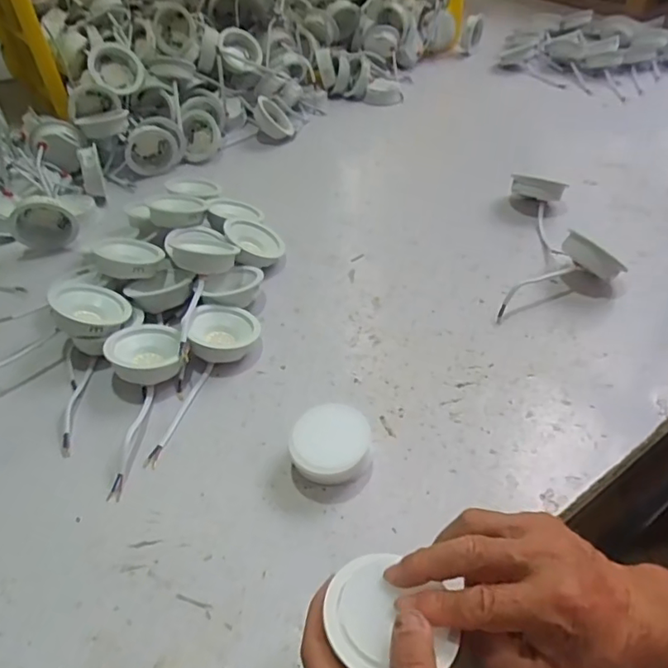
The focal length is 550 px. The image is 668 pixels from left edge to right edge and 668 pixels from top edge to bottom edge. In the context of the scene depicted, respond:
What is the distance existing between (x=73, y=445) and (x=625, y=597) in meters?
0.406

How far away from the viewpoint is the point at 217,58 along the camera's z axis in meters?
0.829

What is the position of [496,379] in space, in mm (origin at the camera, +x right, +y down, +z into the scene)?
(145, 41, 495)

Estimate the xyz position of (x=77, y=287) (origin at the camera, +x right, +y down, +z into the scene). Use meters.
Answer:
(-0.246, -0.045, 0.530)

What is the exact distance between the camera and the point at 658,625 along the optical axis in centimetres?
28.7

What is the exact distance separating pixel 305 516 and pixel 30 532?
0.202 metres

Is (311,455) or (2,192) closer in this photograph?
(311,455)

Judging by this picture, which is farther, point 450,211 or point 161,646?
point 450,211

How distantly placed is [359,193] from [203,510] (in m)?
0.469

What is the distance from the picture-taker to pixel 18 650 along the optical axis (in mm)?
348

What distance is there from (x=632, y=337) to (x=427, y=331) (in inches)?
7.65

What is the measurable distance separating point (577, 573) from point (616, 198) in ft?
1.875

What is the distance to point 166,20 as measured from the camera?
0.883 metres

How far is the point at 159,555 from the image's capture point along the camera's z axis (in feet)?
1.277

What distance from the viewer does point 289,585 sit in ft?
1.223

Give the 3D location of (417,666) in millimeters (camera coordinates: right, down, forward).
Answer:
(39, 154, 257)

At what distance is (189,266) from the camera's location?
549mm

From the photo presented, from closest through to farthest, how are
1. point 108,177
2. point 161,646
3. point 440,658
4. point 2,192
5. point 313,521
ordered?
point 440,658 → point 161,646 → point 313,521 → point 2,192 → point 108,177

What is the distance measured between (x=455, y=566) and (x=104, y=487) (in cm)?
28.0

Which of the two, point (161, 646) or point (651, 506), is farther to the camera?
point (651, 506)

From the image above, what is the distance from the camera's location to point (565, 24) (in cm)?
116.3

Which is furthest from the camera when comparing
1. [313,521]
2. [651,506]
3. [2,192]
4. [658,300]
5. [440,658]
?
[651,506]

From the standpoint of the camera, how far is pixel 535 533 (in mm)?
302
